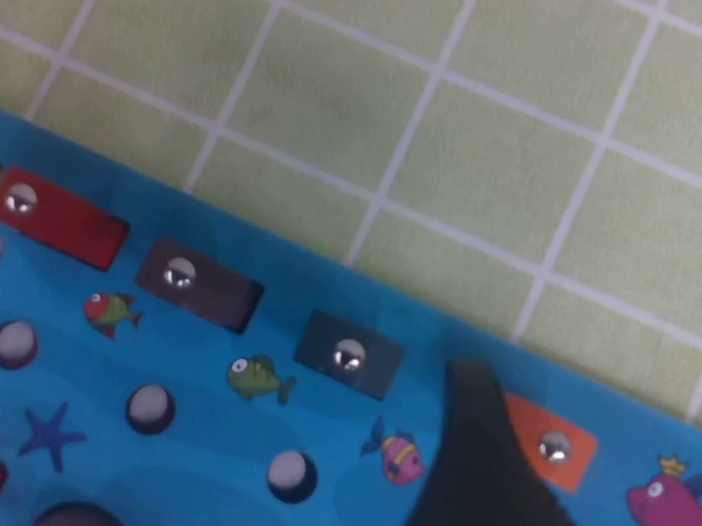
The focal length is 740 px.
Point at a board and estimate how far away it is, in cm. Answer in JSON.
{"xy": [160, 471], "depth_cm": 18.4}
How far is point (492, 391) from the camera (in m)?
0.101
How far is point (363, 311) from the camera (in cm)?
18.8
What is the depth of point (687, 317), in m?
0.190
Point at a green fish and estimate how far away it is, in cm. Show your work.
Location: (253, 377)
Edges: (235, 361), (286, 401)
Apparent span = √((286 - 235)² + (401 - 361)²) = 65 px
Physical span ≈ 1.6 cm
Distance from the camera = focal length · physical span / apparent span = 740 · 1.6 / 65 = 18.2 cm
